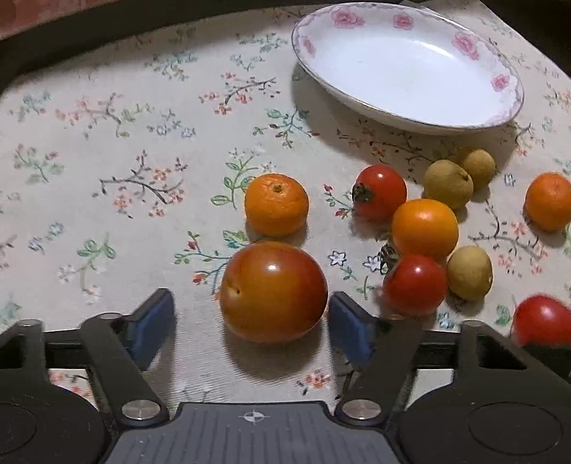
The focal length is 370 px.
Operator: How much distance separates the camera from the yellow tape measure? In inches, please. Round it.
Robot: not found
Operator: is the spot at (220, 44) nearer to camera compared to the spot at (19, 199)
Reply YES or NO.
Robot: NO
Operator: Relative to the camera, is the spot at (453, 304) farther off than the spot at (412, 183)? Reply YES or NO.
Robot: NO
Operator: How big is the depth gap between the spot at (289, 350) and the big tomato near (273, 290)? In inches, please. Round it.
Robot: 1 inch
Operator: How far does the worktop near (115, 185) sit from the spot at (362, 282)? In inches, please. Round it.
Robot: 6 inches
